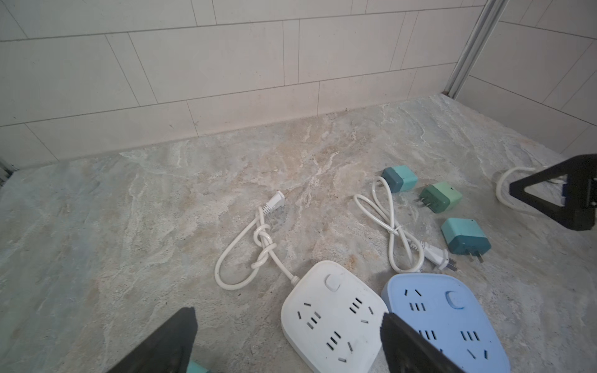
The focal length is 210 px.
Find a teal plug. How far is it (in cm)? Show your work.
Location: (465, 237)
Edges: (461, 254), (470, 219)
Size in pixels = √((470 − 461)² + (254 − 219)²) = 36 px
Physical size ≈ 5.1 cm
Distance from the camera = focal length × physical size ÷ size in pixels = 210 × 5.1 ÷ 36 = 29.8 cm
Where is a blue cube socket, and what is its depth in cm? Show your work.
Location: (401, 177)
Edges: (393, 166), (407, 189)
Size in pixels = √((407 − 393)² + (189 − 166)²) = 27 px
Physical size ≈ 4.6 cm
Distance from the camera = focal length × physical size ÷ size in pixels = 210 × 4.6 ÷ 27 = 35.8 cm
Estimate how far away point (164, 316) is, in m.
0.249
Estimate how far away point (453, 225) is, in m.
0.301
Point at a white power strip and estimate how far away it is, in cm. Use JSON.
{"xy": [332, 308], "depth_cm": 22.3}
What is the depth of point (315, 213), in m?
0.348
